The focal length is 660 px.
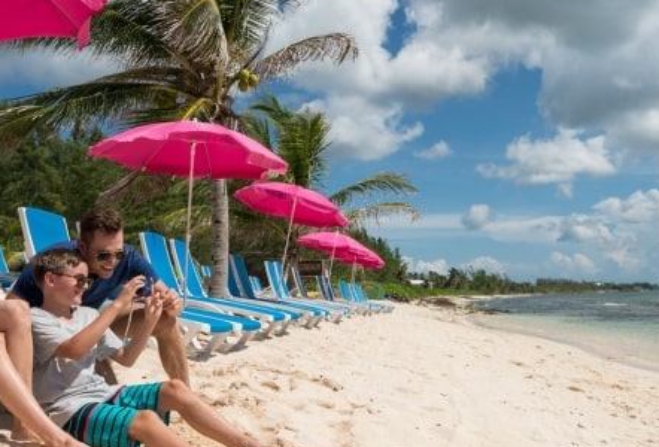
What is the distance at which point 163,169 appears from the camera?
7920mm

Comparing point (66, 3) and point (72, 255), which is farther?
point (66, 3)

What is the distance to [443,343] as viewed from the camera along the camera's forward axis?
10.3m

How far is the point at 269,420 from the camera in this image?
338 cm

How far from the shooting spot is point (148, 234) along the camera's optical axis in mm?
7552

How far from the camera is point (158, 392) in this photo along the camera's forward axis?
288 centimetres

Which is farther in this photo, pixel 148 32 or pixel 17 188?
pixel 17 188

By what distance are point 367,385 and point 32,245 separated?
2.75 meters

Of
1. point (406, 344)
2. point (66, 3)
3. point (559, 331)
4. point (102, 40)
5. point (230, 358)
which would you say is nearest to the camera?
point (66, 3)

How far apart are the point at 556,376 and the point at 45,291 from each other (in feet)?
19.6

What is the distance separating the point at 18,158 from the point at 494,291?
174 ft

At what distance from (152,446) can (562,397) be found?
4120mm

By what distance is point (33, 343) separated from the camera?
112 inches

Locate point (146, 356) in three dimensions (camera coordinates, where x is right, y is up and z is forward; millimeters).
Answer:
(-1312, -986, 4939)

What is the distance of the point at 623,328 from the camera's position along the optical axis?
1908 centimetres

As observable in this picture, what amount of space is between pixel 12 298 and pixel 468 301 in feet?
165

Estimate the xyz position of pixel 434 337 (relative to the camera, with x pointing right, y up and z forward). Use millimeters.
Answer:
(1918, -2052, 11652)

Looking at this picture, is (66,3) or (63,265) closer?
(63,265)

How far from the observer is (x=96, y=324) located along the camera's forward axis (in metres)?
2.80

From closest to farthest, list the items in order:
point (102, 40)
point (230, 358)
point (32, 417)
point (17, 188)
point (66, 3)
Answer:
1. point (32, 417)
2. point (66, 3)
3. point (230, 358)
4. point (102, 40)
5. point (17, 188)

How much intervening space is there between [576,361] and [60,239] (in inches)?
291

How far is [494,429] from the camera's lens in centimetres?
376

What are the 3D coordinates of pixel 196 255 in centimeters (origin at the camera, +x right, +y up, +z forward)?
(-404, -104, 2094)
